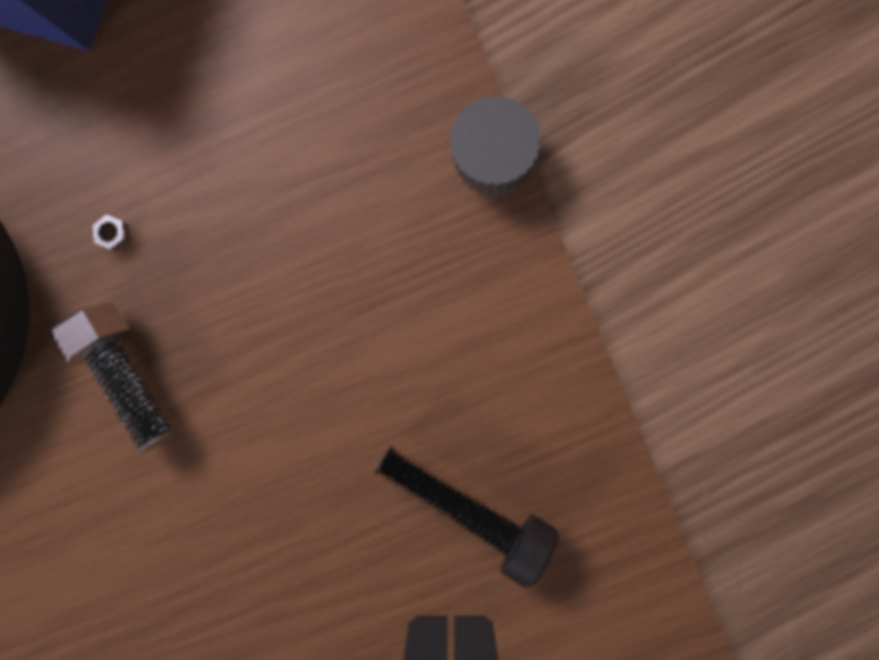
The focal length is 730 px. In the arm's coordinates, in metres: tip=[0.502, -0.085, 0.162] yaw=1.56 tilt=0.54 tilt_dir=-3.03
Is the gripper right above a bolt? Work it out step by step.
Bolt: pixel (494, 529)
Where the gripper would land: (476, 492)
Offset right in the picture ≈ 0.006 m
Offset up in the picture ≈ -0.008 m
Picture right, in the arm's axes = (cos(yaw), sin(yaw)) = (cos(1.56), sin(1.56)) = (0.011, 1.000)
Picture up, in the arm's axes = (-sin(yaw), cos(yaw)) = (-1.000, 0.011)
Move = offset right × picture right + offset up × picture up = 0.006 × (0.011, 1.000) + (-0.008) × (-1.000, 0.011) = (0.008, 0.006) m
Target = tip + move = (0.502, -0.085) + (0.008, 0.006) = (0.510, -0.079) m
Distance to move = √(0.008² + 0.006²) = 0.010 m
Lined up (within 0.02 m)? 0.010 < 0.02, so yes
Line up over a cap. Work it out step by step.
Cap: pixel (496, 145)
Where the gripper would land: (476, 492)
Offset right in the picture ≈ 0.007 m
Offset up in the picture ≈ 0.103 m
Picture right, in the arm's axes = (cos(yaw), sin(yaw)) = (cos(1.56), sin(1.56)) = (0.011, 1.000)
Picture up, in the arm's axes = (-sin(yaw), cos(yaw)) = (-1.000, 0.011)
Move = offset right × picture right + offset up × picture up = 0.007 × (0.011, 1.000) + 0.103 × (-1.000, 0.011) = (-0.103, 0.008) m
Target = tip + move = (0.502, -0.085) + (-0.103, 0.008) = (0.399, -0.077) m
Distance to move = √((-0.103)² + 0.008²) = 0.103 m
Lined up to begin with (within 0.02 m)? 0.103 ≥ 0.02, so no
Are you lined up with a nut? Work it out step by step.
Nut: pixel (102, 232)
Where the gripper would land: (476, 492)
Offset right in the picture ≈ -0.121 m
Offset up in the picture ≈ 0.082 m
Picture right, in the arm's axes = (cos(yaw), sin(yaw)) = (cos(1.56), sin(1.56)) = (0.011, 1.000)
Picture up, in the arm's axes = (-sin(yaw), cos(yaw)) = (-1.000, 0.011)
Move = offset right × picture right + offset up × picture up = -0.121 × (0.011, 1.000) + 0.082 × (-1.000, 0.011) = (-0.083, -0.120) m
Target = tip + move = (0.502, -0.085) + (-0.083, -0.120) = (0.419, -0.205) m
Distance to move = √((-0.083)² + (-0.120)²) = 0.146 m
Lined up (within 0.02 m)? 0.146 ≥ 0.02, so no
